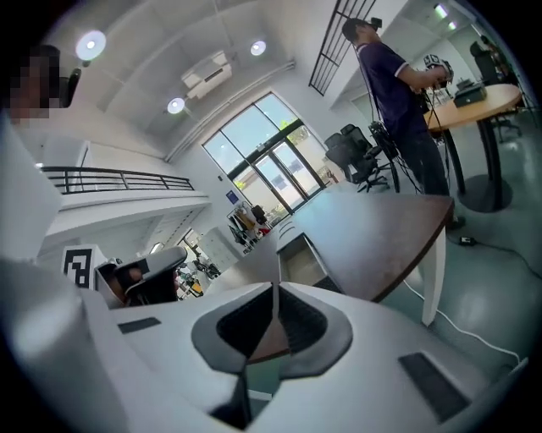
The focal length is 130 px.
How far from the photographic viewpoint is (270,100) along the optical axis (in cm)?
410.3

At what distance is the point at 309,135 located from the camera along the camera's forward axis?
4343mm

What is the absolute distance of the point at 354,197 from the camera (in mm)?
574

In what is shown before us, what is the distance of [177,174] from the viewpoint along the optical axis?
4.063 meters

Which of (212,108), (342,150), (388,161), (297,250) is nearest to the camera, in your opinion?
(297,250)

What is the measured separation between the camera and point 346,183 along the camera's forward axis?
3.352 m

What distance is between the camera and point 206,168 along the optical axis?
4.309 metres

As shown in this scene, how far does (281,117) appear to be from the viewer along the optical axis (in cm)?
423.4

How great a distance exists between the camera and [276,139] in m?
4.365

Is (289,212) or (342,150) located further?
(289,212)

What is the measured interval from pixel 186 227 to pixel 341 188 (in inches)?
223.21

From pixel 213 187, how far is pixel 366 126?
6.632 metres

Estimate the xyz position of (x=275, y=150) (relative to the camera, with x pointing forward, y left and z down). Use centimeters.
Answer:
(446.6, -7.5, -261.2)

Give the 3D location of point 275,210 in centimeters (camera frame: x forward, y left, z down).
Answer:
(487.5, -7.7, -35.8)

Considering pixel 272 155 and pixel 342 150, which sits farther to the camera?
pixel 272 155

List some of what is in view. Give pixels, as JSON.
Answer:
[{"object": "open drawer", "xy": [299, 257]}]

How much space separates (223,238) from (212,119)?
15.332ft

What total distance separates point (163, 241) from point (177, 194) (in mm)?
2812
